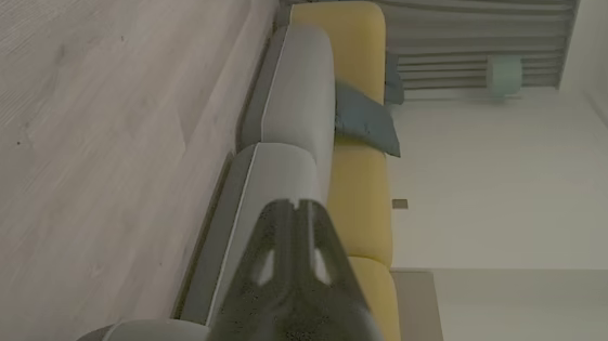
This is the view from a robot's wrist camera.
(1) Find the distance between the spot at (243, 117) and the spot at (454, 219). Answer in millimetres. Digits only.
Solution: 1509
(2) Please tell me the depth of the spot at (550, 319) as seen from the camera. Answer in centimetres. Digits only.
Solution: 279
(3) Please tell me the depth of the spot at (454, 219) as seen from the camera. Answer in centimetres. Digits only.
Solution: 313
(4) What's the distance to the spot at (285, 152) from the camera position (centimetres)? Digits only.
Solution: 202
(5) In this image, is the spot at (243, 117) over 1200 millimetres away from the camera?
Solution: Yes
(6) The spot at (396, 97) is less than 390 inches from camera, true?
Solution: Yes
